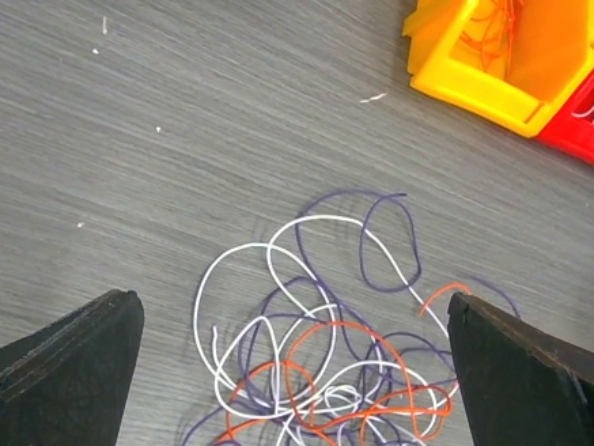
The gap from the gripper tips to the yellow bin at (x=502, y=27) is around 0.40 m.
